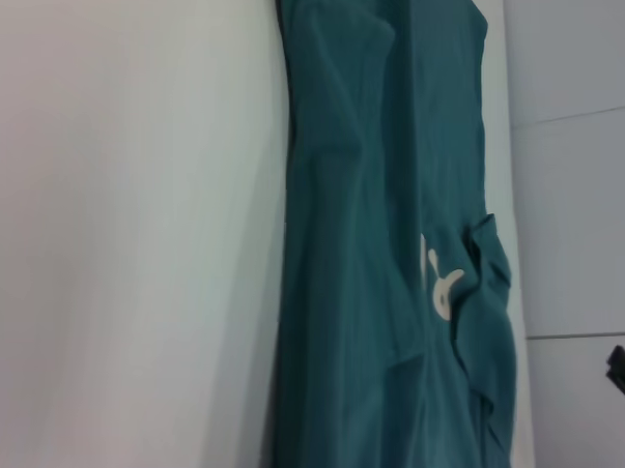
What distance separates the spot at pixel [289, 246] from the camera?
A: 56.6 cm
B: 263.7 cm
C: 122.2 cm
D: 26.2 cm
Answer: D
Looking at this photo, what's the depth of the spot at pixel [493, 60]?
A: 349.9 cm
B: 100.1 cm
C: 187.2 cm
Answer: B
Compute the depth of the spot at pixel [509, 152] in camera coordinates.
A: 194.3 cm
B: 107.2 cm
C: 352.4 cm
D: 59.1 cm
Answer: B
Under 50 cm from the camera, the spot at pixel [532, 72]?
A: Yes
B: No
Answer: B
